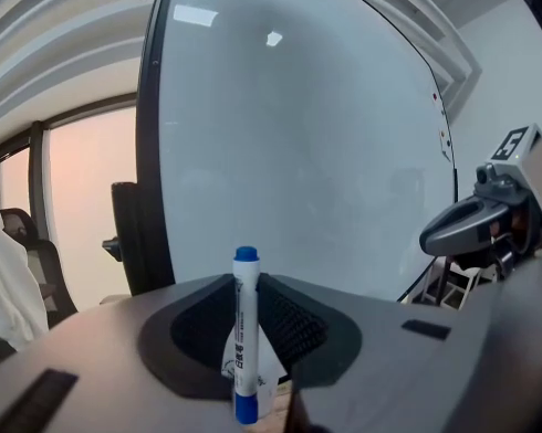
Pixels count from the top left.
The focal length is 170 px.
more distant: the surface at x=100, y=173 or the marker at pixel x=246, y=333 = surface at x=100, y=173
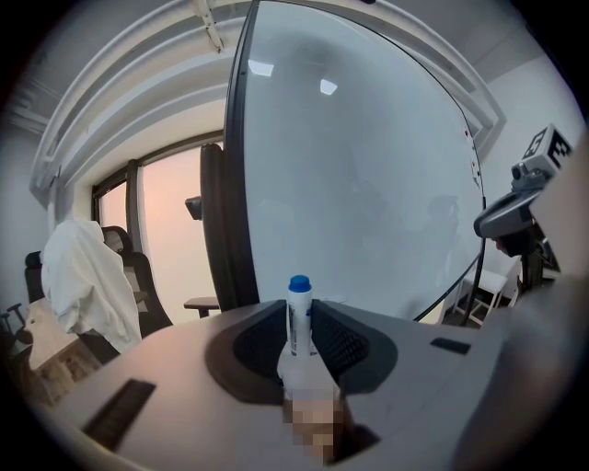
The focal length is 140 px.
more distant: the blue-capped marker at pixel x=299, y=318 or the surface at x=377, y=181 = surface at x=377, y=181
